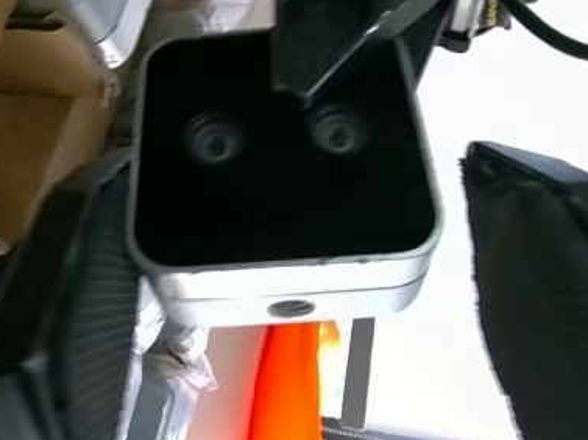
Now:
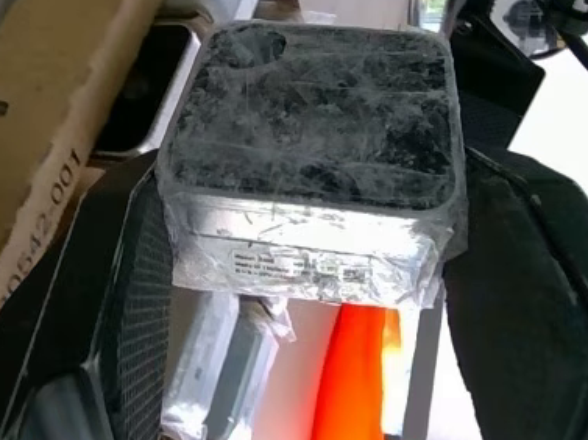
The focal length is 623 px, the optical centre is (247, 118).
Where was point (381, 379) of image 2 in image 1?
[318, 378]
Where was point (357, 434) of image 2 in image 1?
[295, 437]
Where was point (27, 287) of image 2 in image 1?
on the gripper
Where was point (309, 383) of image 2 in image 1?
[242, 390]
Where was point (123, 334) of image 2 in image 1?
on the gripper
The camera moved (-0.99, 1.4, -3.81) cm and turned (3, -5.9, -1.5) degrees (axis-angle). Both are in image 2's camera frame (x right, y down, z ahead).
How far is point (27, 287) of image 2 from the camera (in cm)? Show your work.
Match in image 1: it moves with the camera, so can't triangulate
Estimated depth ≈ 6.6 cm
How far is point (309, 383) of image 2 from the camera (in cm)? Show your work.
Match in image 1: (242, 390)
Lens distortion: small
With the camera's turn undone = (242, 390) rotated by (-3, 5.9, 1.5) degrees = (299, 432)
Disparity in y = 432 - 383 = 49 px
Pixels from centre = 432 - 118 = 314 px
Depth = (focal length · move down - pixels from centre · move ahead) / disparity = (623 · 1.4 - 314 · (-3.81)) / 49 = (872.2 - (-1196.34)) / 49 = 2068.54 / 49 = 42.2 cm
